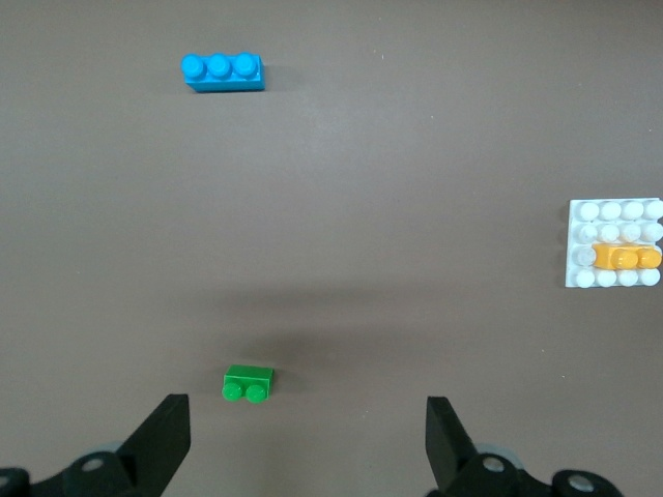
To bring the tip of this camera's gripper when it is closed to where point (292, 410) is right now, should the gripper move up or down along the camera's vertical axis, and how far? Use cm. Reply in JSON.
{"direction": "down", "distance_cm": 17.2}

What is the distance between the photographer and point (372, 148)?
0.55m

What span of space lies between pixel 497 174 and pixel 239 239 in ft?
1.22

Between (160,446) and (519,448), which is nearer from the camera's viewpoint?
(160,446)

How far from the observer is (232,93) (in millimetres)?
534

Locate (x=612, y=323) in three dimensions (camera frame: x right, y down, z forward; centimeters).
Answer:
(41.6, 10.6, 59.5)

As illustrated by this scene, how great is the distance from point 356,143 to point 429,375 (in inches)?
13.88

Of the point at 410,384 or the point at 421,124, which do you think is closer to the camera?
the point at 421,124

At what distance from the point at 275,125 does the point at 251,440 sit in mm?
460

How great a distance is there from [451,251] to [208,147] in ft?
1.20

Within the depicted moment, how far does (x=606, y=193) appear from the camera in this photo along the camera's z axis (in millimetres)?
568

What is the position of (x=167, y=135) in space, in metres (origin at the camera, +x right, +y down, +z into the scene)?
(-0.225, -0.159, 0.538)

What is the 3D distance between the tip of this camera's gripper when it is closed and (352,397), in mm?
459

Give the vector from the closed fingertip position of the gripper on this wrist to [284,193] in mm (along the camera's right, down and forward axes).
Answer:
(-59, -145, 389)

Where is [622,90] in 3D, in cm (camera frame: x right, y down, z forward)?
(39.6, -22.4, 54.9)

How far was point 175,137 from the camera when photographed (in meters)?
0.54

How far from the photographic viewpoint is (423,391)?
598mm

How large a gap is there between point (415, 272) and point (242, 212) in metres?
0.26

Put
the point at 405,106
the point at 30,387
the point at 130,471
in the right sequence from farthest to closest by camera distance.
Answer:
the point at 30,387 > the point at 405,106 > the point at 130,471

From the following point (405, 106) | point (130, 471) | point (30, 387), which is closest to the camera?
point (130, 471)

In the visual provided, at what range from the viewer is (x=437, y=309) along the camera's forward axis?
582 millimetres

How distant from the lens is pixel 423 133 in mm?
548

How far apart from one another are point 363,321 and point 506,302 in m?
0.21

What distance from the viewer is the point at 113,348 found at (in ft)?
1.89

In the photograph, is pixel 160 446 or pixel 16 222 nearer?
pixel 160 446

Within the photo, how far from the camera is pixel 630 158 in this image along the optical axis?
1.847ft

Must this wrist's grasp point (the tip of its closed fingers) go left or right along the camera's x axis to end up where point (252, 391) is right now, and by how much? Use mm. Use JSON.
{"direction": "left", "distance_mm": 101}
